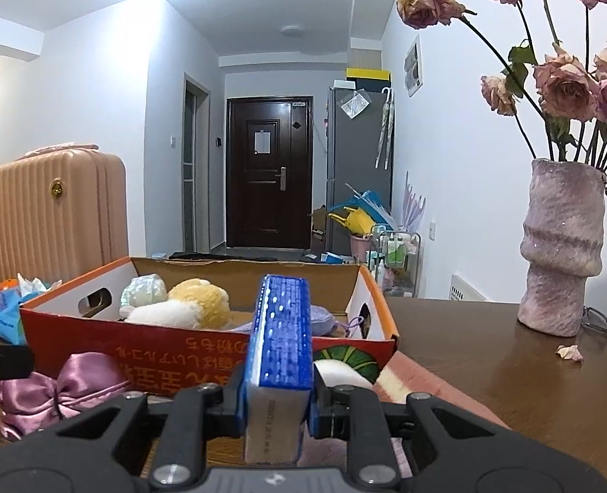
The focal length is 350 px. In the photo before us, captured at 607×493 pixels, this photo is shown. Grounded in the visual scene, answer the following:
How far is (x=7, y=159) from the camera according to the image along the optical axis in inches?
100.15

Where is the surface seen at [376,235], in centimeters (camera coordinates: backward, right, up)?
(-217.2, 45.7, 7.2)

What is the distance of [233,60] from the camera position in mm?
4162

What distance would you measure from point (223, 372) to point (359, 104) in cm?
295.9

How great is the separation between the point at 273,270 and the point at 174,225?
3071mm

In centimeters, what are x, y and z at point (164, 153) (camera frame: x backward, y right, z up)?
(-292.6, -123.1, 86.7)

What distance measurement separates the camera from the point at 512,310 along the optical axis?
50.0 cm

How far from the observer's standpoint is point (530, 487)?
4.5 cm

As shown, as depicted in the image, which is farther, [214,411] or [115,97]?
[115,97]

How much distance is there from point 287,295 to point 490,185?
1161 millimetres

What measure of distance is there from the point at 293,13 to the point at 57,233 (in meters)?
3.509

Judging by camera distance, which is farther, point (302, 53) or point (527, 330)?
point (302, 53)

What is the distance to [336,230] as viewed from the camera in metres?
3.020

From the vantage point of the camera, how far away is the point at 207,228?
4.106 meters

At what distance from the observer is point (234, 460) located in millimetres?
190

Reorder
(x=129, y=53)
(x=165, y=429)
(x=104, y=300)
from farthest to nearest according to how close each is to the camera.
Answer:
(x=129, y=53)
(x=104, y=300)
(x=165, y=429)

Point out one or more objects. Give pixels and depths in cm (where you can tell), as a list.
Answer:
- blue pack (280, 340): 12.7 cm
- purple cloth (323, 317): 27.7 cm
- vase (563, 251): 37.2 cm
- red box (182, 350): 23.1 cm
- glasses (598, 319)

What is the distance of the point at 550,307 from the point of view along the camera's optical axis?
1.306 ft
